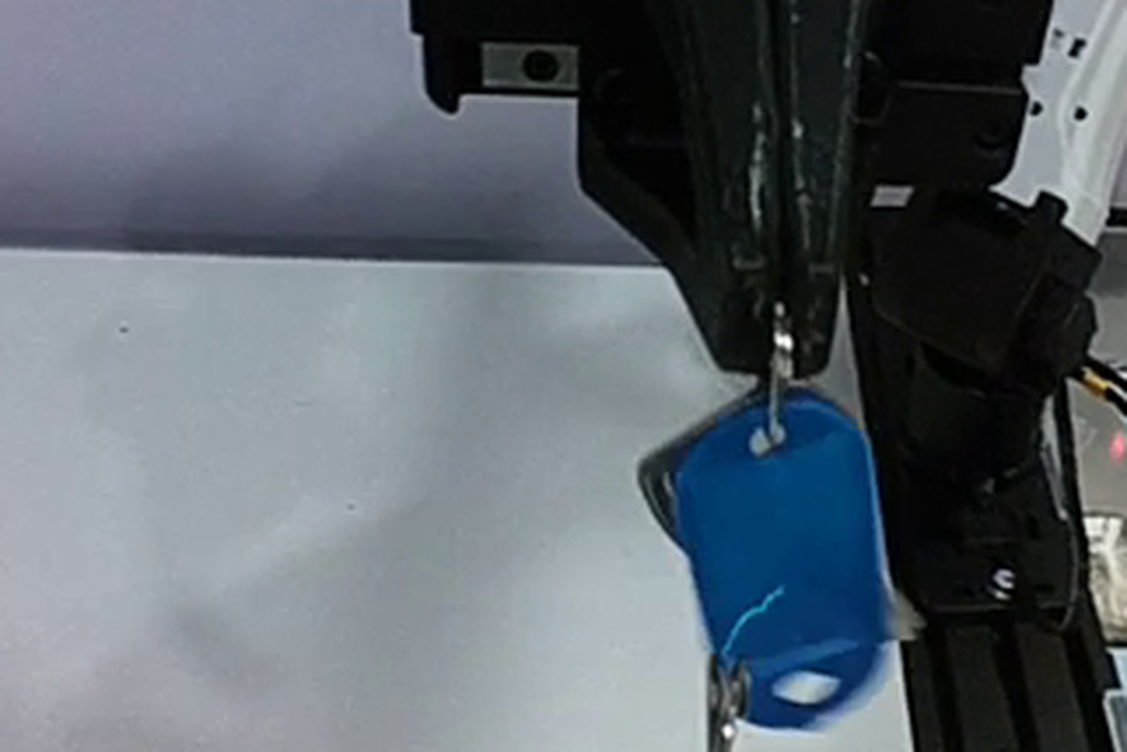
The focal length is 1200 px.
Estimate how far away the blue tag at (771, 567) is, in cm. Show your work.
Physical size ~ 2.0 cm
Edge pixels: (698, 585), (881, 540)
Size in the image = sqrt((881 - 698)**2 + (585 - 540)**2) = 188 px
Depth = focal length * physical size / size in the image = 1200 * 2.0 / 188 = 12.8 cm
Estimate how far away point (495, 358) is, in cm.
61.3
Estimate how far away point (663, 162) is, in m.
0.17
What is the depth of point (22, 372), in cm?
59.0
